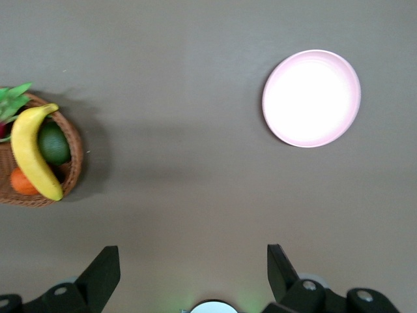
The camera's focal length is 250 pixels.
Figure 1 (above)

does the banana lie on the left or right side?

left

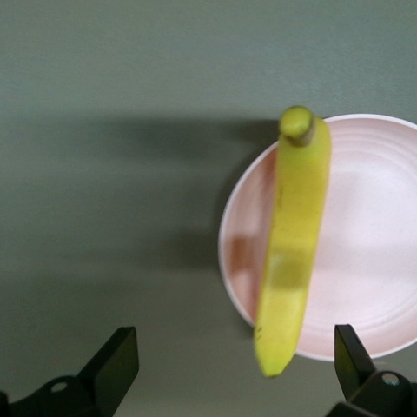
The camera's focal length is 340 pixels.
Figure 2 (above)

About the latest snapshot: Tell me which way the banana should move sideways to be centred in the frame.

left

